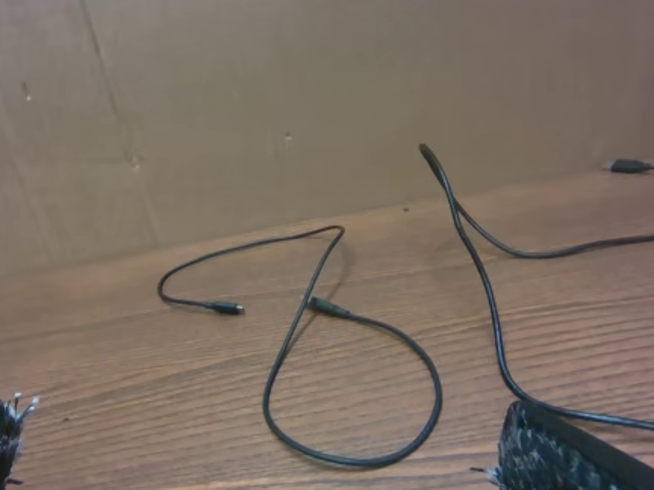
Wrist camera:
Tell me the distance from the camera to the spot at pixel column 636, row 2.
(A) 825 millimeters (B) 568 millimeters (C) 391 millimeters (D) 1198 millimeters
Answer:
B
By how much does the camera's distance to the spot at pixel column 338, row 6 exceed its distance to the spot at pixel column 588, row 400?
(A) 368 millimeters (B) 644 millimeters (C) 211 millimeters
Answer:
C
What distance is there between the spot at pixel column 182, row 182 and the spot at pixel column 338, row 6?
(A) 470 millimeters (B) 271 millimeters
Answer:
B
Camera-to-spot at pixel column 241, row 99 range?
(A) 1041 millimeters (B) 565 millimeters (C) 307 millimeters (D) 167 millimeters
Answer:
B
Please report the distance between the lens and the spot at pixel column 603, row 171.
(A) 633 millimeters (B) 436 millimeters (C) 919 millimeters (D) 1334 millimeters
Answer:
A
